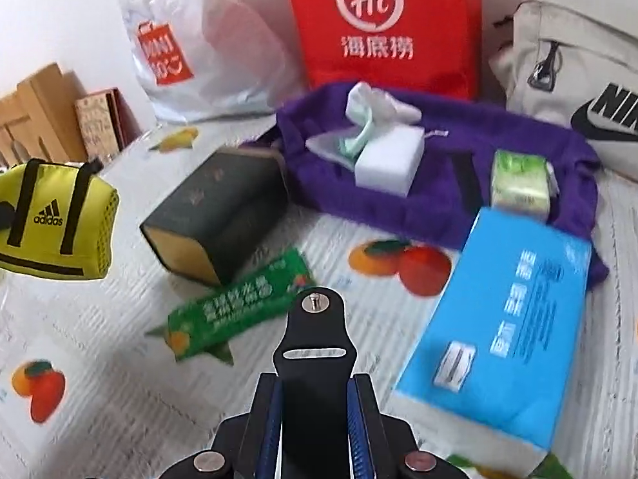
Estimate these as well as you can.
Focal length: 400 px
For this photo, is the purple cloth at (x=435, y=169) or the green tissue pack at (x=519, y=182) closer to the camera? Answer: That's the green tissue pack.
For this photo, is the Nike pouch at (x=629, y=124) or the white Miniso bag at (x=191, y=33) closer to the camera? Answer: That's the Nike pouch.
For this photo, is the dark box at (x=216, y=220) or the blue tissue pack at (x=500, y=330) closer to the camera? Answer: That's the blue tissue pack.
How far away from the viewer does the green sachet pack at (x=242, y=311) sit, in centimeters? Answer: It's 30.9 centimeters away.
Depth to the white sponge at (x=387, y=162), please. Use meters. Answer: About 0.346 meters.
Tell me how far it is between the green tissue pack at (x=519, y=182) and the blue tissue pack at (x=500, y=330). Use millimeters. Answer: I get 187 millimeters.
